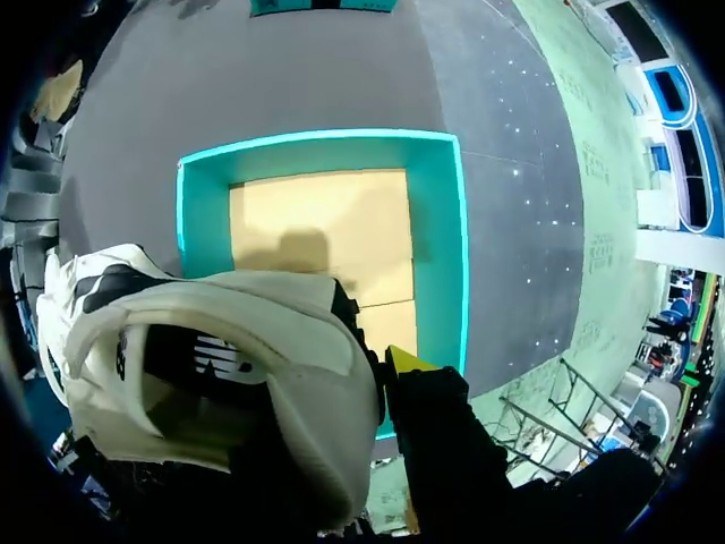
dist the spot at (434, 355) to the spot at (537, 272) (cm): 33.2
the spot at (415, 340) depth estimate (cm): 39.0
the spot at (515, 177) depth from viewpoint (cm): 40.6
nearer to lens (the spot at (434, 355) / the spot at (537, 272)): spot at (434, 355)
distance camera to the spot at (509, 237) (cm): 41.7
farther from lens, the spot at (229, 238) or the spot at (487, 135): spot at (487, 135)
